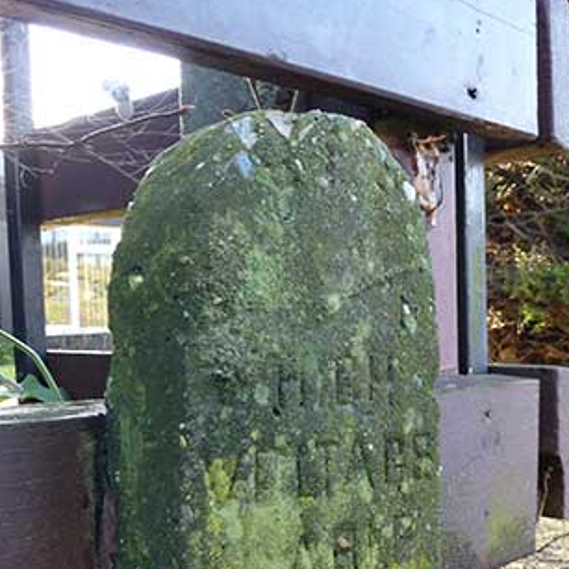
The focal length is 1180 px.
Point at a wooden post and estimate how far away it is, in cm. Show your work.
Position in the image: (23, 195)
Opposite edges: (12, 21), (30, 369)
Size in pixels = √((30 - 12)² + (369 - 21)²) = 348 px
True size ≈ 35.4 cm
Depth = focal length · true size / size in pixels = 1180 · 35.4 / 348 = 120.0 cm
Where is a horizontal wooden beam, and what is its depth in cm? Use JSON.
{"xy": [549, 80], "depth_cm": 99.7}
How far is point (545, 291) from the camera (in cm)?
201.0
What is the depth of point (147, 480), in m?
0.648
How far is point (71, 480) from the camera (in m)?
0.666
